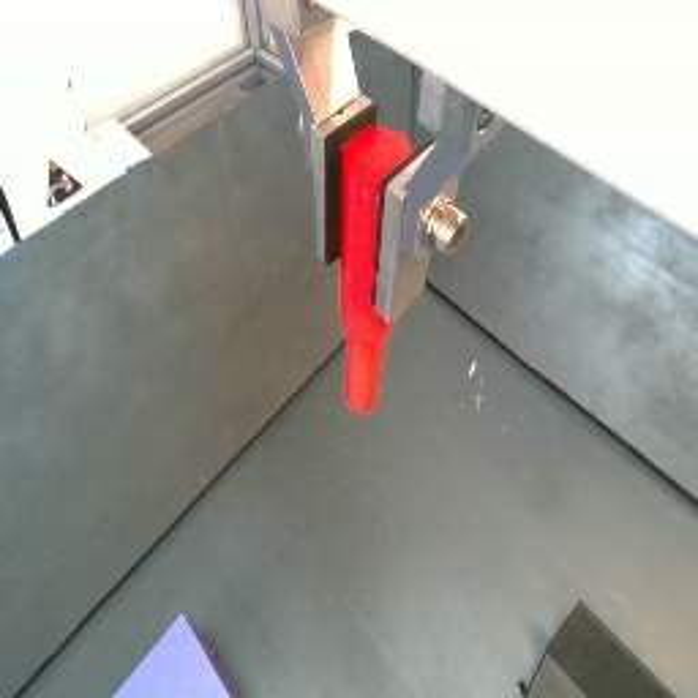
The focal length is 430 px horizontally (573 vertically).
depth to the spot at pixel column 58, row 164	416 mm
far object the spot at pixel column 363, row 140 vs the spot at pixel column 494, row 552	The spot at pixel column 494, row 552
distance from the spot at pixel column 494, row 552 to the spot at pixel column 666, row 530	153 mm
the spot at pixel column 309, row 317 distance to camera	442 mm
depth of the spot at pixel column 666, row 530	369 mm
the spot at pixel column 235, row 31 z distance from camera	830 mm
